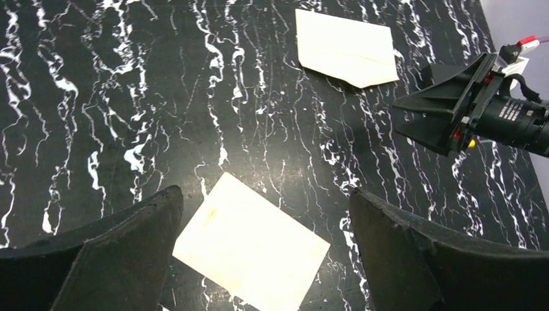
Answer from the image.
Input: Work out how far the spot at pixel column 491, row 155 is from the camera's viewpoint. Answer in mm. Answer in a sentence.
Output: From the viewpoint of this photo, the spot at pixel column 491, row 155 is 617 millimeters away.
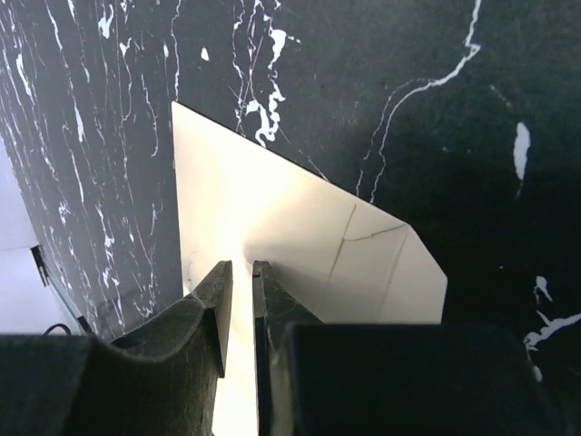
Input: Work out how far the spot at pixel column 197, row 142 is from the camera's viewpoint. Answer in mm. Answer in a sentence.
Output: From the viewpoint of this photo, the spot at pixel column 197, row 142 is 157 millimeters away.
